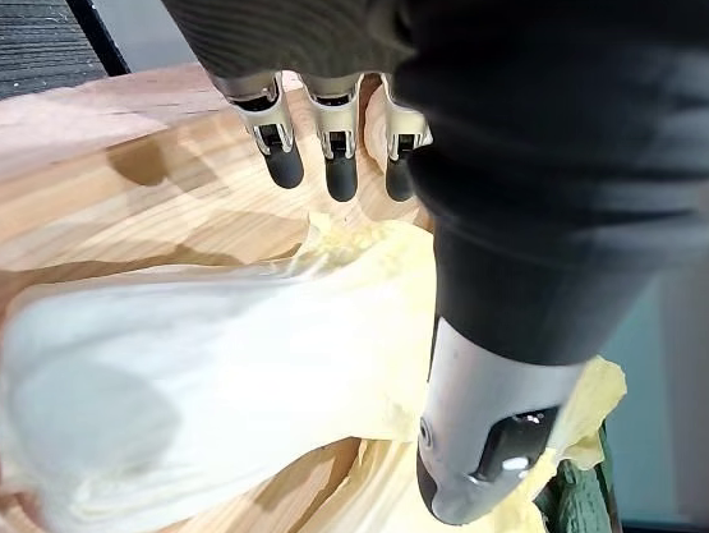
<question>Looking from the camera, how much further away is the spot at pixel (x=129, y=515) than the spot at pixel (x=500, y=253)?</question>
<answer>~6.6 centimetres</answer>
